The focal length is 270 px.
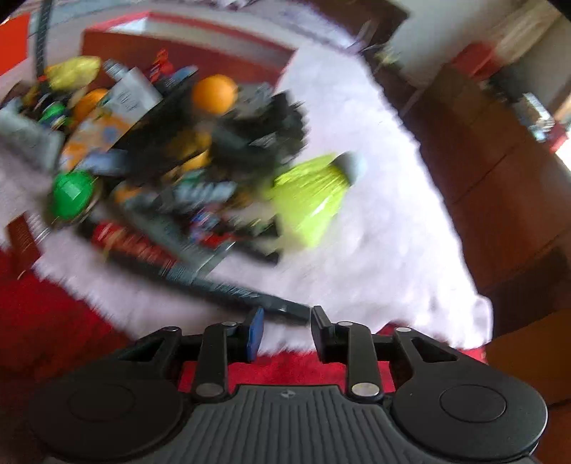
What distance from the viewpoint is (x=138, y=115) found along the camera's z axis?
16.6 centimetres

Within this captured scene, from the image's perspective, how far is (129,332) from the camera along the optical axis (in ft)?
0.445

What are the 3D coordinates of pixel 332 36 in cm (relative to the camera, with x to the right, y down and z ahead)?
(27.8, -133.0, 125.1)

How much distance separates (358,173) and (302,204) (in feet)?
0.183

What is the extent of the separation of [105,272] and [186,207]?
0.076 meters

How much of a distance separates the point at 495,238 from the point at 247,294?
117.9cm

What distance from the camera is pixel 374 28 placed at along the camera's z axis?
1.315 metres

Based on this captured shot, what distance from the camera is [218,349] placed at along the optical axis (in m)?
0.076

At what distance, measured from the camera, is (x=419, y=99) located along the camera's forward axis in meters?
1.594

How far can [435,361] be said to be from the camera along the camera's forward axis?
0.071 m

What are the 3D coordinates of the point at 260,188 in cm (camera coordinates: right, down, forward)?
(-2.4, -5.1, 22.3)

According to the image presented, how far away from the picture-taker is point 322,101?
495 mm

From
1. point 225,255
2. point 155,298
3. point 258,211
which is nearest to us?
point 155,298

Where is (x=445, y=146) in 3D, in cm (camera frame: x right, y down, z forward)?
(93.9, -61.4, 130.6)

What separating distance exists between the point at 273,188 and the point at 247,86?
129mm

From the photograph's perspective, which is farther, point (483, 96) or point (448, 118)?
point (448, 118)

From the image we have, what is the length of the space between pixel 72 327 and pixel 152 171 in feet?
0.419

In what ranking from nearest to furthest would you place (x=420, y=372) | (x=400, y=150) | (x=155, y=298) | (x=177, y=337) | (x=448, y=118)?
(x=420, y=372)
(x=177, y=337)
(x=155, y=298)
(x=400, y=150)
(x=448, y=118)

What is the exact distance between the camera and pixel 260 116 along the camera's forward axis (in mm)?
241

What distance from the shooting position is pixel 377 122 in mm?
563

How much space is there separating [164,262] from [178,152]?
0.286 ft

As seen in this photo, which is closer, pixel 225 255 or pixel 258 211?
pixel 225 255

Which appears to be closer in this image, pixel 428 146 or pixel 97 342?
pixel 97 342
